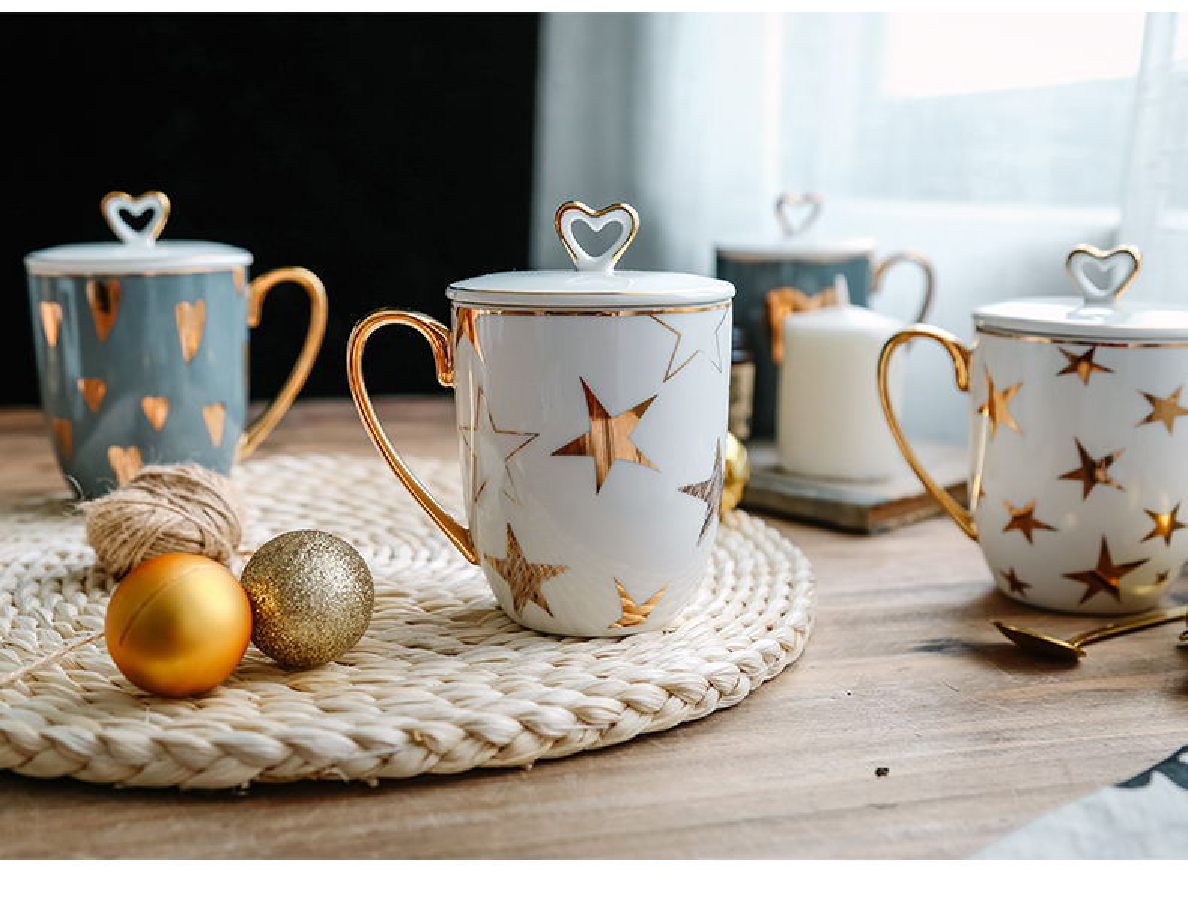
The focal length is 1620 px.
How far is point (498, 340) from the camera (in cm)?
52.6
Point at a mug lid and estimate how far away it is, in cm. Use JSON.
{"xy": [593, 274], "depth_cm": 54.5}
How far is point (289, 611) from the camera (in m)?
0.520
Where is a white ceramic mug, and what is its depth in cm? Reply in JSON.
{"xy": [579, 432], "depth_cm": 52.4}
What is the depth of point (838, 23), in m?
0.883
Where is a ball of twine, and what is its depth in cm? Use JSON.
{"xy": [164, 517], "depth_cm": 58.9}
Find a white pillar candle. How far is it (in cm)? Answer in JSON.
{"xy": [836, 393], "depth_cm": 72.7}
